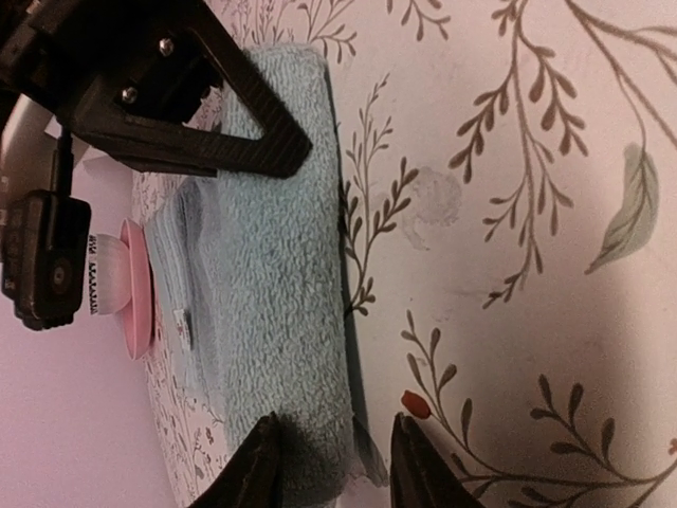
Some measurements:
delta to the towel at [243, 246] (gripper frame): left by 30 millimeters, up by 39 millimeters and forward by 41 millimeters
lateral correction for the pink plate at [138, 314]: left
forward end effector travel left to the pink plate: 239 millimeters
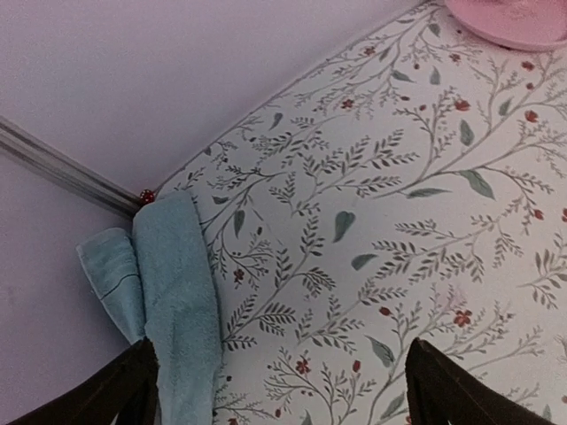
lateral correction for the blue towel at [175, 301]: left
forward end effector travel left to the blue towel at [175, 301]: 155 millimeters
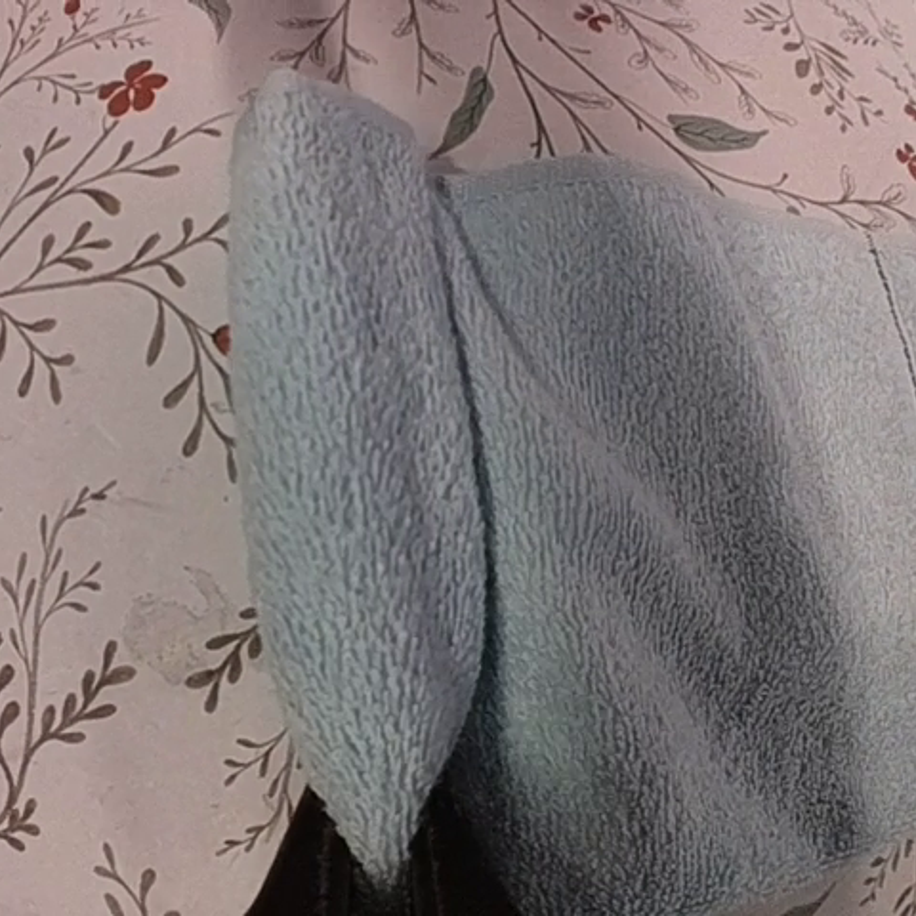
lateral correction for the towel at [613, 497]: right
forward end effector travel left to the towel at [613, 497]: 35 millimeters
